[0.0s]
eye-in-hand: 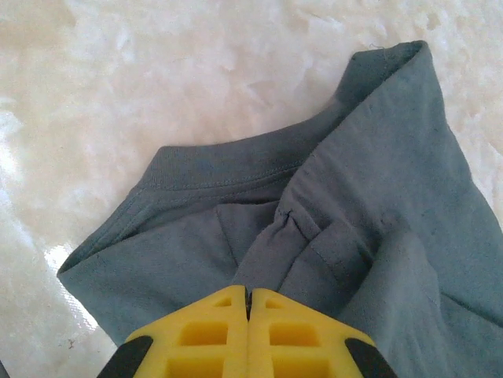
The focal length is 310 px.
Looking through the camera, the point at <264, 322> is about 7 cm away.
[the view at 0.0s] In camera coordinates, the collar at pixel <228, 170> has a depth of 18 cm.
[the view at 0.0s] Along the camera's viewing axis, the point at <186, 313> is 7 cm out.
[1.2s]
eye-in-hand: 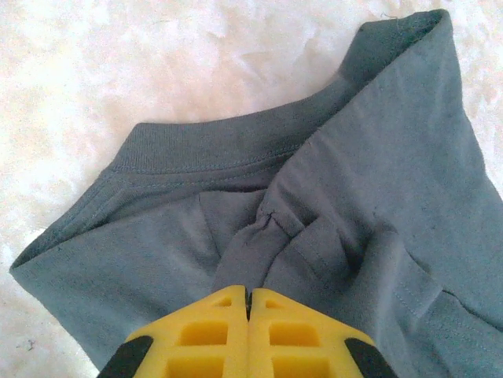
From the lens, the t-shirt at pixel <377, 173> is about 17 cm away.
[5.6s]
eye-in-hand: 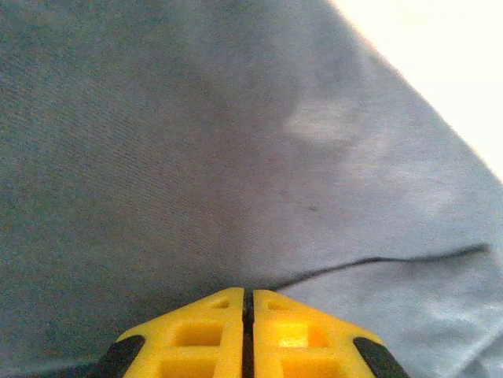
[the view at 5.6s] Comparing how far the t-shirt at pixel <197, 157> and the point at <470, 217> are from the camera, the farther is the point at <470, 217>.
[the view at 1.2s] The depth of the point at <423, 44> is 17 cm.
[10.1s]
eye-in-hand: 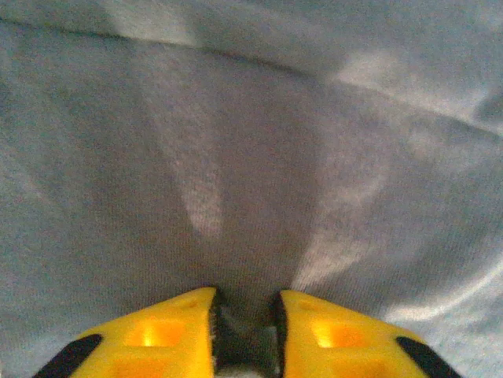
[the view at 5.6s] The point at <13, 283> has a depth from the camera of 8 cm.
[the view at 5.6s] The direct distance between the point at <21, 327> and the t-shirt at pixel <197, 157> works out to 7 cm.
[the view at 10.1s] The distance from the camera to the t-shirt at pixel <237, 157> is 8 cm.
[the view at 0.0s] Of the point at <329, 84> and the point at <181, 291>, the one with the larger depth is the point at <329, 84>.
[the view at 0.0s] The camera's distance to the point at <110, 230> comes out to 16 cm.
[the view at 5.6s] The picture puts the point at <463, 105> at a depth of 14 cm.
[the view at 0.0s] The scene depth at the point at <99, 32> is 17 cm.
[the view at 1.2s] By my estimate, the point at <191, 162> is 15 cm from the camera.
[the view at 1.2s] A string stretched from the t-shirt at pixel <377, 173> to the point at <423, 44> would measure 7 cm.
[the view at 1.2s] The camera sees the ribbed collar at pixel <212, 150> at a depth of 16 cm.
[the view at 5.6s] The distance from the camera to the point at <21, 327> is 9 cm.
